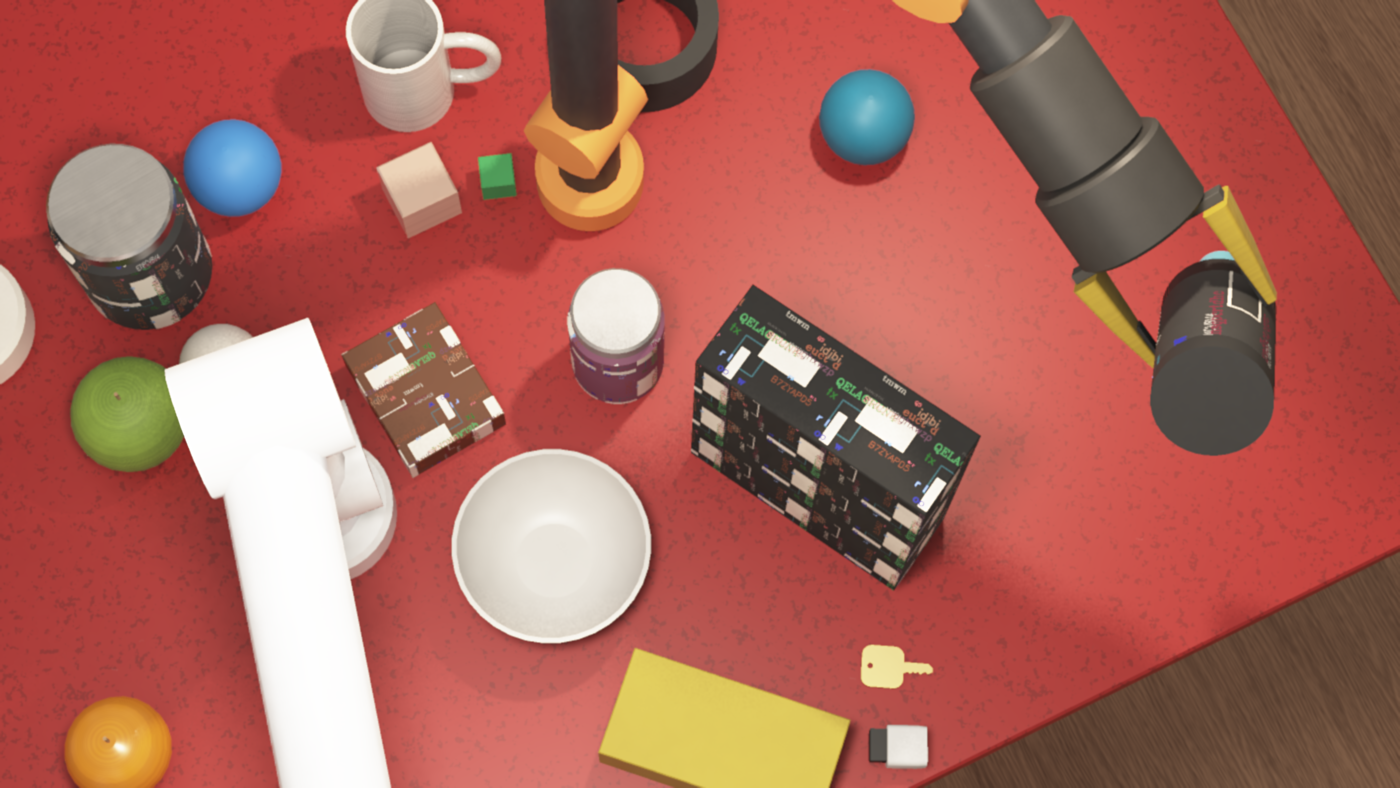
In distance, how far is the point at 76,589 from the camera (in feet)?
5.43

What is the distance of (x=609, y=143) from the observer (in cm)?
161.7

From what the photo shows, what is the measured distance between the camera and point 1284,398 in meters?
1.71

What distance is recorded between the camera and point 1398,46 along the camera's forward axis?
2740mm

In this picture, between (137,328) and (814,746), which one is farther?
(137,328)

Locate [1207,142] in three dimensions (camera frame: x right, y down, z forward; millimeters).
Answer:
(362, -179, 1765)

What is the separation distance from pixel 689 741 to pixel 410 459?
0.877 feet

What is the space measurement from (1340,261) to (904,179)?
12.24 inches

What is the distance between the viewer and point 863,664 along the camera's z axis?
1645mm

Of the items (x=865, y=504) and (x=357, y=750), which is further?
(x=865, y=504)

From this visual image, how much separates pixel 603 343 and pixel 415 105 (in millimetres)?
247

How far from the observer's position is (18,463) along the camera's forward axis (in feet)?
5.51

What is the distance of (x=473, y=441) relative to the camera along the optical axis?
1685 mm

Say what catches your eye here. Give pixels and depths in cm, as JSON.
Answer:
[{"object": "jar", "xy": [129, 236], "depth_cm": 158.7}, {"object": "mug", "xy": [403, 46], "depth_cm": 176.5}]

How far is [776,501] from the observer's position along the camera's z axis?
5.435ft

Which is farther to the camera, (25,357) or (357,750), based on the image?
(25,357)

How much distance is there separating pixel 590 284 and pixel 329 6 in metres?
0.34

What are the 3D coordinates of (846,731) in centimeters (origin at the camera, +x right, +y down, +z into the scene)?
(9.4, 21.7, 159.4)
